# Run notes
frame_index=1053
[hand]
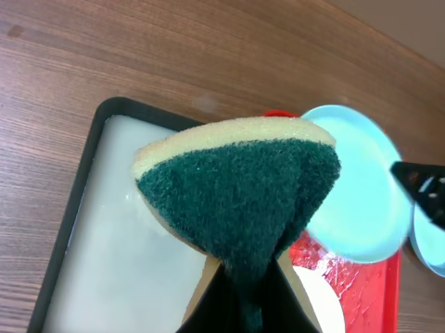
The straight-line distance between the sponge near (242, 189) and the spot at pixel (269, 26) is 0.444 m.
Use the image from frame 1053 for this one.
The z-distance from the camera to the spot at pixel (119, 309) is 0.330 m.
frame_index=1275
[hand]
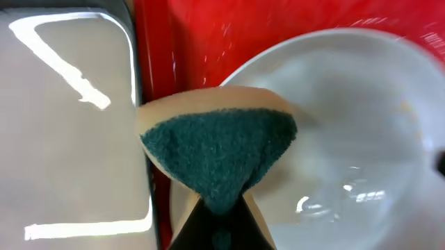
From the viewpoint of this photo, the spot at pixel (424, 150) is 0.146 m away.
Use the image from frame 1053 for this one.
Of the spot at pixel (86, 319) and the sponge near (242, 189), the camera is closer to the sponge near (242, 189).
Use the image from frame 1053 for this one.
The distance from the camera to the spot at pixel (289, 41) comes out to 0.465 m.
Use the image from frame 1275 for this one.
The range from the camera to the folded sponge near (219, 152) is 0.073 m.
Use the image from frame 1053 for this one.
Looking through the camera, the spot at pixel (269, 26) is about 0.455 m away.
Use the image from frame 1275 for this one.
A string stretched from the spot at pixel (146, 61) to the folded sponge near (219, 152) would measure 0.063 m.
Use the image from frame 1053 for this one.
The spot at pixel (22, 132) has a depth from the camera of 0.328 m.
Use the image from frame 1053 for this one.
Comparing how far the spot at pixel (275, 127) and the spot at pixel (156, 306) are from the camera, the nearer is the spot at pixel (275, 127).
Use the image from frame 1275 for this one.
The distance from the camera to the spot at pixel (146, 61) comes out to 0.108 m.
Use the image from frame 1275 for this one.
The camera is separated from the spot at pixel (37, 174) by 0.124 m.
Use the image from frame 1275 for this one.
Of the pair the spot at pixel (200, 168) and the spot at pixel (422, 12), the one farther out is the spot at pixel (422, 12).
